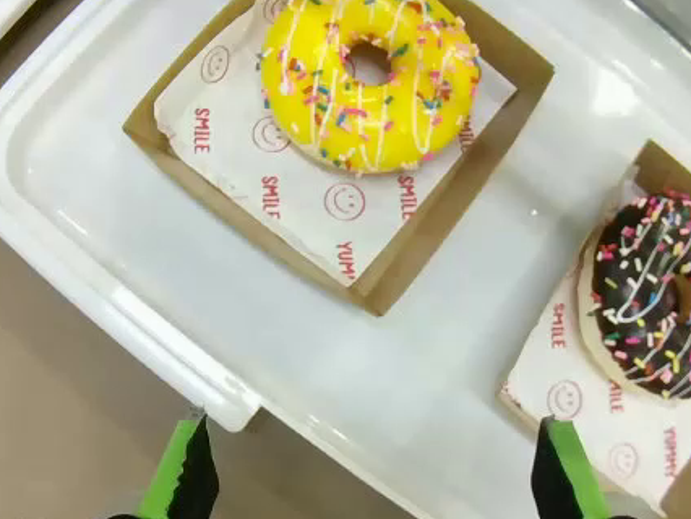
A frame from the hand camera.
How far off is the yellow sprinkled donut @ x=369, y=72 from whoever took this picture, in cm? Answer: about 25.7 centimetres
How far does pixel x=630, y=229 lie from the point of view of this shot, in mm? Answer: about 231 millimetres
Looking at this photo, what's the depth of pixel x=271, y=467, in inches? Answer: about 9.4 inches
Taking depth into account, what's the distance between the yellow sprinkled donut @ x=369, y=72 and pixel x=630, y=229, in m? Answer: about 0.134 metres
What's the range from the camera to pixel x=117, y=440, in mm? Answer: about 234 millimetres
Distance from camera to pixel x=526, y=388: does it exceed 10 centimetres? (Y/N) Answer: Y
